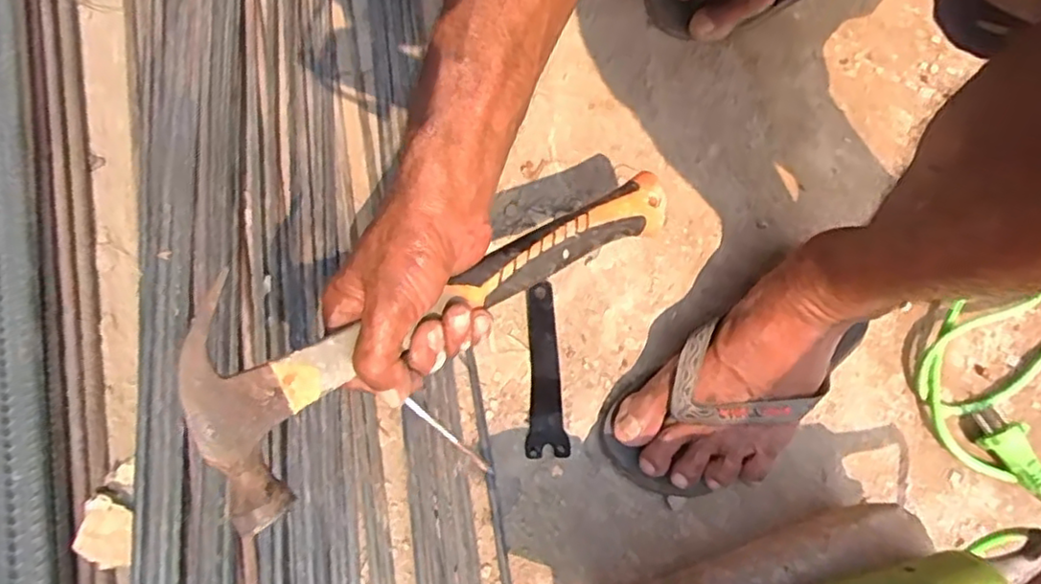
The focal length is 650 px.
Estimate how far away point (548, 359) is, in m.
0.501
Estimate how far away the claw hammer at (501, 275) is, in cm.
38.9
